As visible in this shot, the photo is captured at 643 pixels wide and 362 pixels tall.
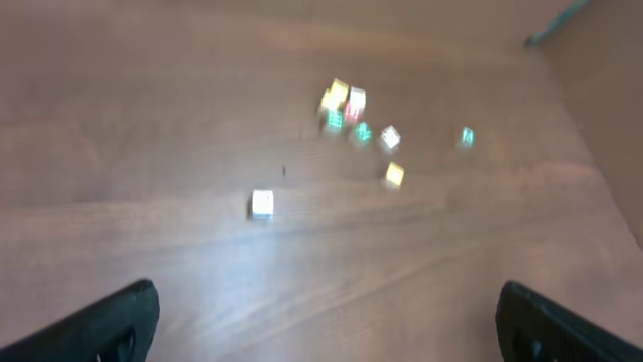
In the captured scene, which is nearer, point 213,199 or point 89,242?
point 89,242

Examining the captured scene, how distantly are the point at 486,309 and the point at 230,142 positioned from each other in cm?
53.7

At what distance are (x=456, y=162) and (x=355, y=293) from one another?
37.1 cm

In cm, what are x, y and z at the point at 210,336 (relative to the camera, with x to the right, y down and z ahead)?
(-14.5, 19.9, 41.8)

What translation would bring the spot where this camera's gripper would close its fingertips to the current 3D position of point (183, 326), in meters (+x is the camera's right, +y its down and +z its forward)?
(-0.177, 0.150, 0.317)

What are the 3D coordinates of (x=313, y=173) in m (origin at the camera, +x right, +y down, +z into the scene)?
(-0.016, -0.015, 0.563)

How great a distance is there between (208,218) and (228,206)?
0.111 ft

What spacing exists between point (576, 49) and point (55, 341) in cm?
125.3

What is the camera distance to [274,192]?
0.523m

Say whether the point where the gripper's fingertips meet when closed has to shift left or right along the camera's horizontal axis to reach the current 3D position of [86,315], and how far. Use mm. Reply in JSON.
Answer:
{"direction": "left", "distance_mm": 50}

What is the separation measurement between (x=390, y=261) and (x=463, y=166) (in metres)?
0.295

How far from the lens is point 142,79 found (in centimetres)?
51.4

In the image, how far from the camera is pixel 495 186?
71.5cm

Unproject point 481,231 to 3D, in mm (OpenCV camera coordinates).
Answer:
(318, 100, 651)

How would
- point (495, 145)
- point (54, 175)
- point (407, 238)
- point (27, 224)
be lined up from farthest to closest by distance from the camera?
point (495, 145) → point (407, 238) → point (54, 175) → point (27, 224)

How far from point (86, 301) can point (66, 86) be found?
1.003 ft

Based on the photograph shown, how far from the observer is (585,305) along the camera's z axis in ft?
2.227

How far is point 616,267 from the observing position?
2.496 ft

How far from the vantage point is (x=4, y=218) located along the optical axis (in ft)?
1.268

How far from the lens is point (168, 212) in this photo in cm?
45.5

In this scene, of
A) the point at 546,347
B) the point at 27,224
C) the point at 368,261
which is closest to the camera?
the point at 546,347

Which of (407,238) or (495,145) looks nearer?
(407,238)

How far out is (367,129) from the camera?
0.635m

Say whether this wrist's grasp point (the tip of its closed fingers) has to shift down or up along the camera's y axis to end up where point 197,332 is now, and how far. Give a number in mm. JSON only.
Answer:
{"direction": "down", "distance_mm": 159}

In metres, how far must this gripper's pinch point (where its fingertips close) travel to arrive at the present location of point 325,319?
0.418

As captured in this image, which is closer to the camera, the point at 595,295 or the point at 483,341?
the point at 483,341

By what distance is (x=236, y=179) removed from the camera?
0.509 meters
